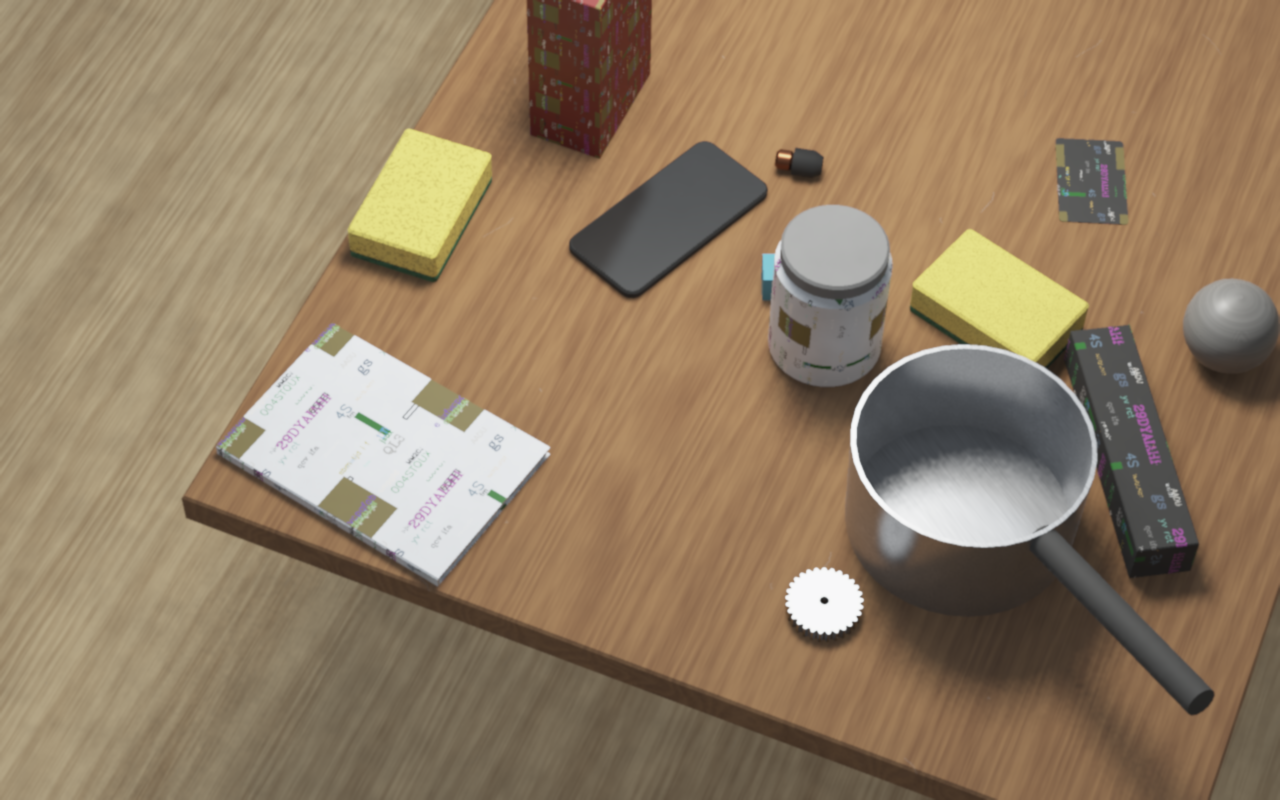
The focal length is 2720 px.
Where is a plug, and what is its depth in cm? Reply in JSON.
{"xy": [800, 162], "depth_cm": 212.9}
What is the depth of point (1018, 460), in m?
1.986
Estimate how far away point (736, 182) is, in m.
2.131
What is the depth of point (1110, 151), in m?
2.165
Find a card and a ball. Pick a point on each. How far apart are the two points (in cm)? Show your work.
Card: pixel (1091, 181), depth ≈ 214.6 cm
Ball: pixel (1231, 326), depth ≈ 198.7 cm
Offset across the image ≈ 14.1 cm
Depth offset = 214.6 − 198.7 = 15.9 cm
Total distance = √(offset across the image² + depth offset²) = √(14.1² + 15.9²) = 21.3 cm
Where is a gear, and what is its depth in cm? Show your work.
Position in the image: (823, 605)
Opposite edges: (785, 605), (861, 605)
Size in the image = 861 − 785 = 76 px
Actual size ≈ 5.3 cm
Depth = focal length × actual size / size in the image = 2720 × 5.3 / 76 = 189.7 cm
